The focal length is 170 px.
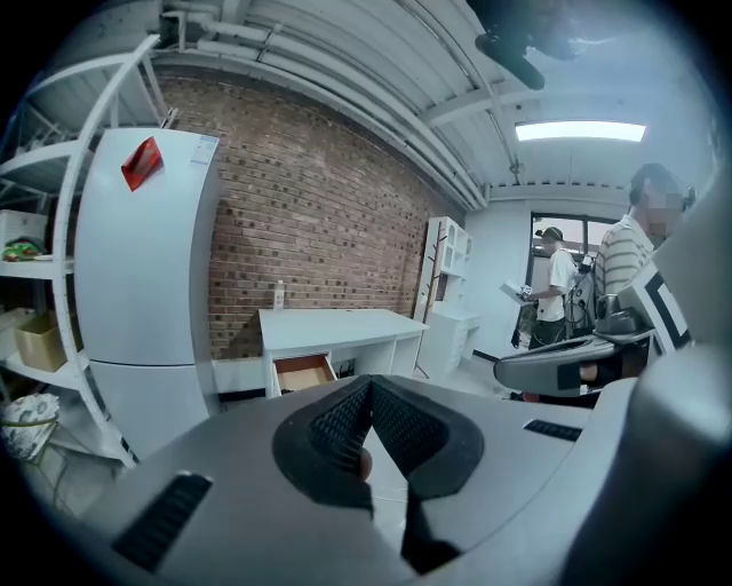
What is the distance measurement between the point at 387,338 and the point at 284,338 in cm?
62.6

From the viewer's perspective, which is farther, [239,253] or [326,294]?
[326,294]

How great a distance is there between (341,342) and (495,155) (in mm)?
2820

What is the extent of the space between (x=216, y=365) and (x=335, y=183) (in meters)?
1.64

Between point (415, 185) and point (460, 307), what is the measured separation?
6.009ft

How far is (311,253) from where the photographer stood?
127.0 centimetres

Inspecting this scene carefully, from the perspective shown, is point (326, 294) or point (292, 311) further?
point (326, 294)

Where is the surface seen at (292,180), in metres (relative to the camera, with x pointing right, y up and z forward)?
(-0.538, 0.815, 1.055)

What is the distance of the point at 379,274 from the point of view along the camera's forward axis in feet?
5.72

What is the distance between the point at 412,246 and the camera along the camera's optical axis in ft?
6.56

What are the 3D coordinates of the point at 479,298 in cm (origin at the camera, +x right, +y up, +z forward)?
(186.5, -7.5, 257.7)

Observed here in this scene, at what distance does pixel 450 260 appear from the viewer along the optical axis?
202.4cm

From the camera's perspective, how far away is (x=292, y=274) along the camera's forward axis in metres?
1.21

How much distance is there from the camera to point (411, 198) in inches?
72.80

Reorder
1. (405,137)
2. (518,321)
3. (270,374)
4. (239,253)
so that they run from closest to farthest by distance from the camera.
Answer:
(270,374), (239,253), (405,137), (518,321)

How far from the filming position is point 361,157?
135.1cm

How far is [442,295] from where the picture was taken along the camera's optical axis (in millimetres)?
2438
